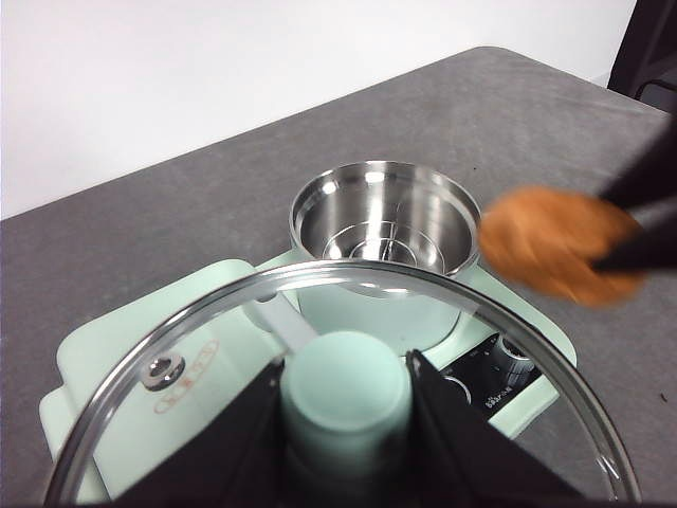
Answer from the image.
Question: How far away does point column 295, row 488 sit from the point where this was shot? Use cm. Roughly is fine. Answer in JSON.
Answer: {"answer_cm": 10}

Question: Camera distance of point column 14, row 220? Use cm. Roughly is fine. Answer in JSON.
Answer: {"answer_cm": 60}

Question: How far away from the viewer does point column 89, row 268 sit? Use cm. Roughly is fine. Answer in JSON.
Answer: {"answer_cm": 54}

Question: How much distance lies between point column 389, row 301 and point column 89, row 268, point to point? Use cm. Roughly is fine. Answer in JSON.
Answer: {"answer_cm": 38}

